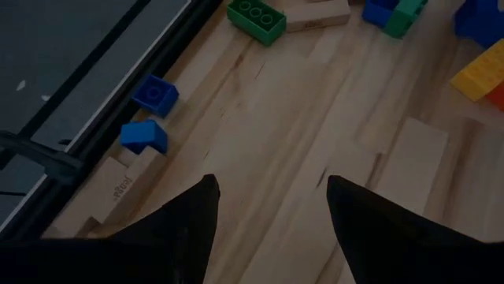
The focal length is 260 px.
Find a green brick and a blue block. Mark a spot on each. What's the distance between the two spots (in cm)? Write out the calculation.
Green brick: pixel (253, 16), depth ≈ 28.1 cm
Blue block: pixel (156, 95), depth ≈ 26.2 cm
Gap across the image ≈ 13.5 cm
Depth gap = 28.1 - 26.2 = 1.9 cm
Straight-line distance = √(gap across the image² + depth gap²) = √(13.5² + 1.9²) = 13.6 cm
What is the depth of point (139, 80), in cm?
26.3
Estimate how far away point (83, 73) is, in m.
1.32
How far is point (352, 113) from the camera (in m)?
0.26
